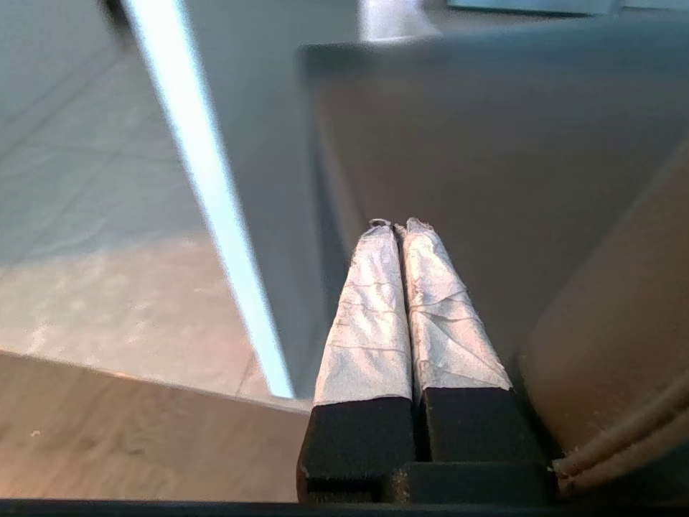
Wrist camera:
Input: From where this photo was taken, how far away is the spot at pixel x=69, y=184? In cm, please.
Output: It's roughly 123.8 cm from the lens.
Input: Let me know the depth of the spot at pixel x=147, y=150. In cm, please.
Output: Roughly 132.8 cm.
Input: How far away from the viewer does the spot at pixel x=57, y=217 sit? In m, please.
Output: Somewhere near 1.154 m.
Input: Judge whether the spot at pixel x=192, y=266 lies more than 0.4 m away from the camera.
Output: yes
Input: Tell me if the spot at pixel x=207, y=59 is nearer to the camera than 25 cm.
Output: no
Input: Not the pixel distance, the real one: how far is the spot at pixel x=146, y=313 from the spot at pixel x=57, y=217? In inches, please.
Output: About 16.4 in.
